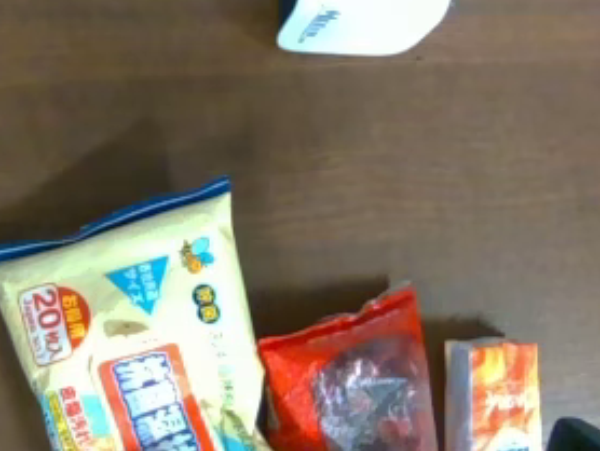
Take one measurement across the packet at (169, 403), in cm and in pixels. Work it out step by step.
Real span ≈ 11.1 cm
Endpoints: (53, 444), (261, 371)
Span in pixels = √((261 − 53)² + (444 − 371)²) = 220 px
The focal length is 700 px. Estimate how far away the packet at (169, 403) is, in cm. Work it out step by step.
Distance = focal length × real span / span in pixels = 700 × 11.1 / 220 = 35.3 cm
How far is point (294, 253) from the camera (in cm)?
42.0
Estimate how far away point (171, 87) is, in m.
0.410
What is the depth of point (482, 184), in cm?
45.5
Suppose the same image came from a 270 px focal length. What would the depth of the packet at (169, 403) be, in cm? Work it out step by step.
Distance = focal length × real span / span in pixels = 270 × 11.1 / 220 = 13.6 cm
